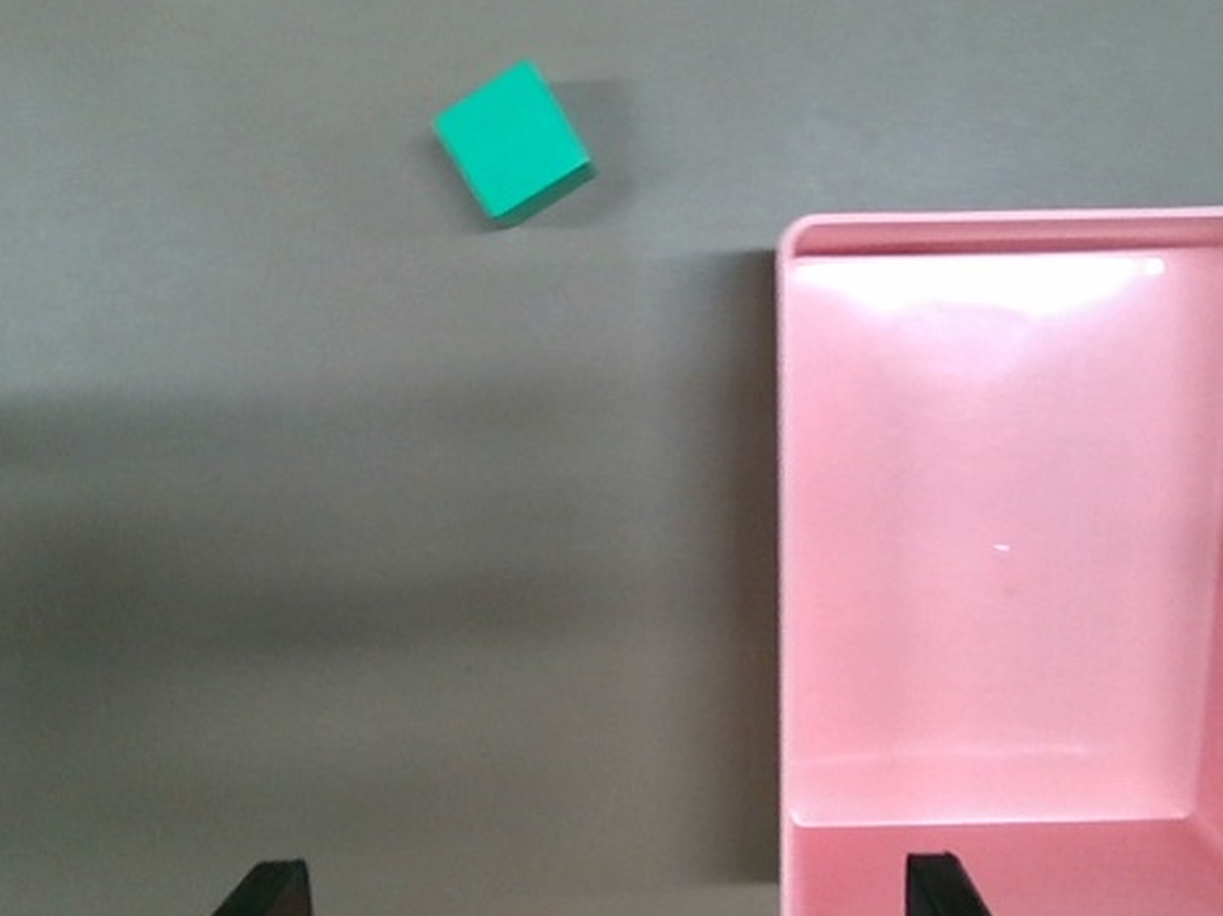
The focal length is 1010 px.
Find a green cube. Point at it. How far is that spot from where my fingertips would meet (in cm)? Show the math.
Where the fingertips would meet: pixel (609, 870), depth: about 16.4 cm
Green cube: pixel (509, 139), depth: about 42.2 cm
Ahead = object depth - fingertip depth = 42.2 - 16.4 = 25.8 cm
Right of the fingertips: about -5.9 cm
Down from the fingertips: about -21.2 cm
Distance = sqrt(ahead^2 + right^2 + down^2) = sqrt(25.8^2 + (-5.9)^2 + (-21.2)^2) = 33.9 cm
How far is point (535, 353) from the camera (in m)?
0.49
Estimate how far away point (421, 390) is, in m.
0.49
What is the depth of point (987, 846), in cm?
51.8
